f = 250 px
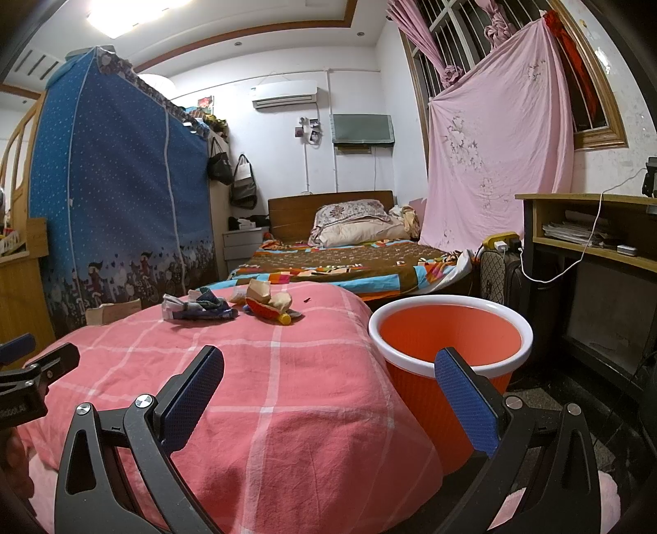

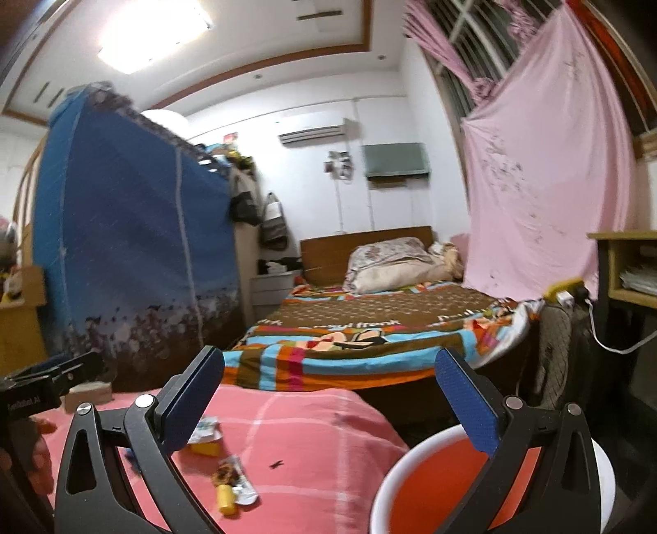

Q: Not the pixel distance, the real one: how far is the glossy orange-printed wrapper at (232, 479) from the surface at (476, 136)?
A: 1996 millimetres
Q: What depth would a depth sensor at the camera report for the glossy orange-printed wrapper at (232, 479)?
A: 169 millimetres
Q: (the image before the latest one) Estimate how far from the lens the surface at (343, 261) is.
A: 1516 millimetres
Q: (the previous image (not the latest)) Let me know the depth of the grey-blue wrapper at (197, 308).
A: 337 millimetres
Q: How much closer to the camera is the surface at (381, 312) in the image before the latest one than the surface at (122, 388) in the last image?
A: 248 millimetres
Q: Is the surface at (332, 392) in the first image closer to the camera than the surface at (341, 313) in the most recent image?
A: yes
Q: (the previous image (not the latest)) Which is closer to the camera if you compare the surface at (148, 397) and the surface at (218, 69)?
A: the surface at (148, 397)
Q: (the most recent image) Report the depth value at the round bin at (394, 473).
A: 203 millimetres
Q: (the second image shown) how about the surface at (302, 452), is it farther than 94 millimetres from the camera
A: yes
